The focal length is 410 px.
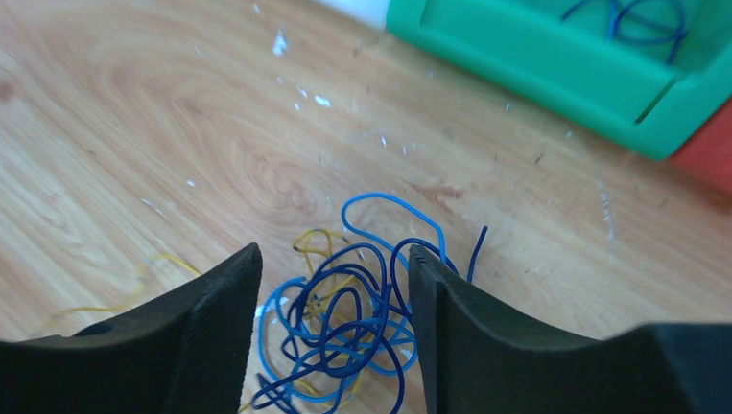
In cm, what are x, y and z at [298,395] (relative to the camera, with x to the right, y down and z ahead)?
(-2.9, 8.1, 17.7)

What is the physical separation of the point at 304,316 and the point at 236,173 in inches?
3.08

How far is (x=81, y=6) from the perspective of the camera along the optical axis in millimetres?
242

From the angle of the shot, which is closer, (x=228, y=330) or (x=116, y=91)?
(x=228, y=330)

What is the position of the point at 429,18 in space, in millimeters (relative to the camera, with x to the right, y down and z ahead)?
(25, -76, 165)

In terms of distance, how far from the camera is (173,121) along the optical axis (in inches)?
8.50

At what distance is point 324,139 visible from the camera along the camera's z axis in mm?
201

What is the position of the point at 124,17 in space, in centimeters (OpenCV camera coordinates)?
(-14.3, -11.2, 23.5)

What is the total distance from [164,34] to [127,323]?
0.673ft

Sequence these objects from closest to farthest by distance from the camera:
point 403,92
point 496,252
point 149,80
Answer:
point 496,252
point 403,92
point 149,80

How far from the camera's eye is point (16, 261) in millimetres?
212

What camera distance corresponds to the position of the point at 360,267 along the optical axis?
18.6cm

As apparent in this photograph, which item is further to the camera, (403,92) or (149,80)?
(149,80)

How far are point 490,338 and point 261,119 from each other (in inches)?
6.77

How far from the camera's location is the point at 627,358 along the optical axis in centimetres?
3.8

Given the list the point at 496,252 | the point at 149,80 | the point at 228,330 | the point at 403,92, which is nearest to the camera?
the point at 228,330

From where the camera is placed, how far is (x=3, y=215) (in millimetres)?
219

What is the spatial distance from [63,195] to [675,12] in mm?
313

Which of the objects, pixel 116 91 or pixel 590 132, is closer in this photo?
pixel 590 132

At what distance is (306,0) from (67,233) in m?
0.18

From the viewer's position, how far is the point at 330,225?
19.2 cm

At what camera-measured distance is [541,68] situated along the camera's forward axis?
155 mm
